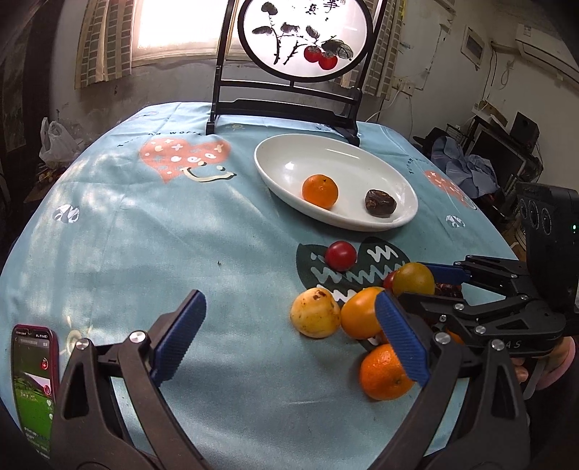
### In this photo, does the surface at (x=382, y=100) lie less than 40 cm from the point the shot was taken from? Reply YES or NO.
NO

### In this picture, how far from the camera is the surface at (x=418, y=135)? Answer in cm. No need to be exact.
Estimated at 123 cm.

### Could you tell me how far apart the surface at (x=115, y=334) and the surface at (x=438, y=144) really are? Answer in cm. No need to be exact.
The distance is about 142 cm.

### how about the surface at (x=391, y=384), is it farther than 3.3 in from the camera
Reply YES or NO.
YES

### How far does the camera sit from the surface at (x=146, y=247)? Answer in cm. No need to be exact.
I'd estimate 18 cm.

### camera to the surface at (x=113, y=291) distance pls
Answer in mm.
About 144 mm from the camera.

